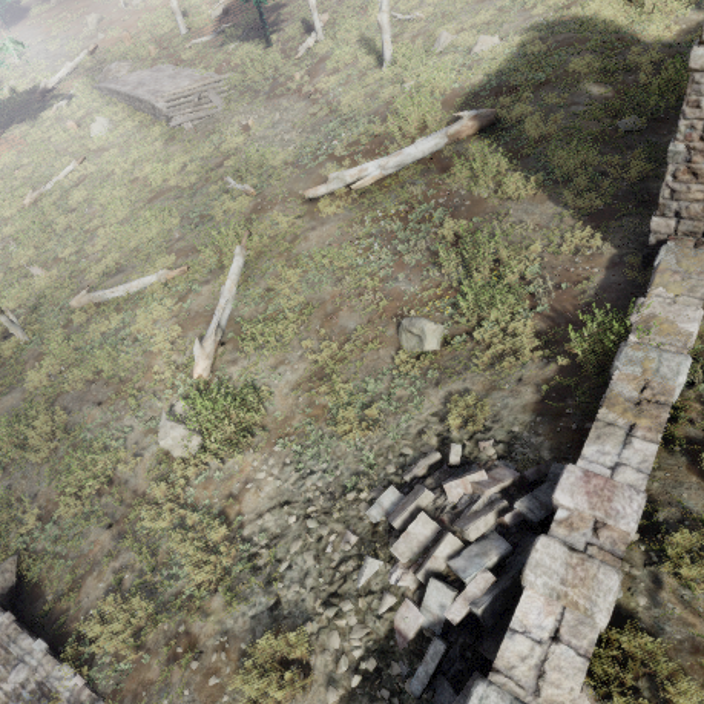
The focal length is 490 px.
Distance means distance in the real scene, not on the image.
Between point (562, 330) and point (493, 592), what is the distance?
519cm

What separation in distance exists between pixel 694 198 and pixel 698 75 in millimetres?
1901

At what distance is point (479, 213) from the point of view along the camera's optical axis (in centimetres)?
1200

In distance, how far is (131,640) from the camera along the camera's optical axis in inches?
282

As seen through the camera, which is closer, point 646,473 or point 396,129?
point 646,473

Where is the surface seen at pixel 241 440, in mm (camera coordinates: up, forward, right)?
(-1721, 9267, -2124)

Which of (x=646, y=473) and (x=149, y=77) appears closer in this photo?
(x=646, y=473)

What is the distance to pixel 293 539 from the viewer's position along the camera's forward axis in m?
7.73

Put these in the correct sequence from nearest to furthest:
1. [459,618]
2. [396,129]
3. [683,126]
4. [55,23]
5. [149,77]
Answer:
[459,618] < [683,126] < [396,129] < [149,77] < [55,23]

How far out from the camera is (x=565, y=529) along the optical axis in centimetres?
567

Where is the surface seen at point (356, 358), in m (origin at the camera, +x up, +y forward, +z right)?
(-0.15, 10.26, 0.08)

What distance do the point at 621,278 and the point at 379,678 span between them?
26.6 feet

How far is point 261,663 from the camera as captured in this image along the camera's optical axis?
20.6 ft

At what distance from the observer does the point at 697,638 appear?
5.10m

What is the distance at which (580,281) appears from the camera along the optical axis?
9891 mm

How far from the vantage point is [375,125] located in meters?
15.2

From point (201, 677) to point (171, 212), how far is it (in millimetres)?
15279

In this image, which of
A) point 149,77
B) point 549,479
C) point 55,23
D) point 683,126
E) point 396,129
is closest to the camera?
point 549,479

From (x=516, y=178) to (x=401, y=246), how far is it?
321 centimetres

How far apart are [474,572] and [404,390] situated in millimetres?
4046

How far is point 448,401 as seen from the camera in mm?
8828

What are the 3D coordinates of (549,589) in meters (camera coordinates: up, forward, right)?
(-2.54, 5.20, 2.10)

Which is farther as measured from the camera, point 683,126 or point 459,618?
point 683,126
